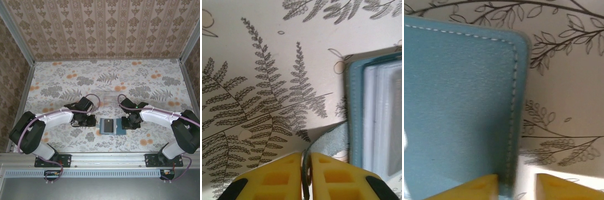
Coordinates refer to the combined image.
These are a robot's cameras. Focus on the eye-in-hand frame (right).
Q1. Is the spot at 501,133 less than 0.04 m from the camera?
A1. no

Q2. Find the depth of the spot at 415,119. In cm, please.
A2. Its depth is about 10 cm.

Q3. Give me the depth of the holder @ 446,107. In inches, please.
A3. Roughly 4 in.

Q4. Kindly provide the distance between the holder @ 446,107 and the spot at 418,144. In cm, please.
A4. It comes to 3 cm.

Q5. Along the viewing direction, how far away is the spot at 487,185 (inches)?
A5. It's roughly 3 in from the lens.

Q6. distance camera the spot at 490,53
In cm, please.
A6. I'd say 8 cm.

